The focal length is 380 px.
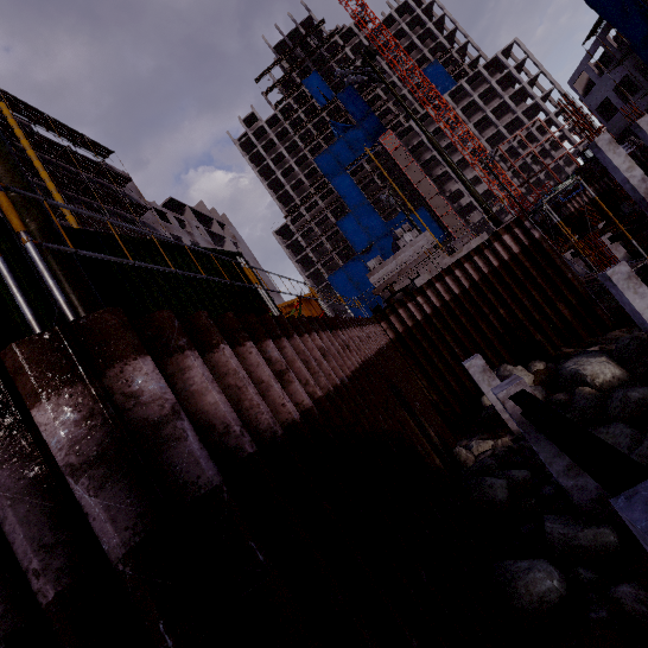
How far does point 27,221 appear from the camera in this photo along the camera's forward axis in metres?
3.37

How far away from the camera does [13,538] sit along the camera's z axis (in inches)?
80.6

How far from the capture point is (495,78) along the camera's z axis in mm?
74787

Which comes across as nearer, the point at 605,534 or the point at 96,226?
the point at 605,534

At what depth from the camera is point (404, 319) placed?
1724cm

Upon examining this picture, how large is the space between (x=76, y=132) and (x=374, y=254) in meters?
51.4

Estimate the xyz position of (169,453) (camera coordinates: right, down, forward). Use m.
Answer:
(-0.85, 0.71, 2.12)

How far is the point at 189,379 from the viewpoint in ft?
8.76

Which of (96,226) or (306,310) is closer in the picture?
(306,310)

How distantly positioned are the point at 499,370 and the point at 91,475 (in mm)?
15301

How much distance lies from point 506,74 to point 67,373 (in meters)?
92.4

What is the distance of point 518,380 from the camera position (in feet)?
24.1

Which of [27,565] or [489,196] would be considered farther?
[489,196]

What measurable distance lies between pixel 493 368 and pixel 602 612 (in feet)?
38.4

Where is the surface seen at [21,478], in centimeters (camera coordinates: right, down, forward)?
(-163, 83, 212)

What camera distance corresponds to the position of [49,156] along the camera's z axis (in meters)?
33.0

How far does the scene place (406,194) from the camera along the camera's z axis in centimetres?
7437

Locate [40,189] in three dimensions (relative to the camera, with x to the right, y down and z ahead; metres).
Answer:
(-22.17, -10.63, 29.97)

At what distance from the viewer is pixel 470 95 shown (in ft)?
238

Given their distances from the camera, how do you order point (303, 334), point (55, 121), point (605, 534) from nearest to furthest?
point (303, 334) < point (605, 534) < point (55, 121)

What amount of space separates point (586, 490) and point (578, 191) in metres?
40.4

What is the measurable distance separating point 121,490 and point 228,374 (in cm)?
128

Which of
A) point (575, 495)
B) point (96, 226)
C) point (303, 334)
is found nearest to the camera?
point (303, 334)
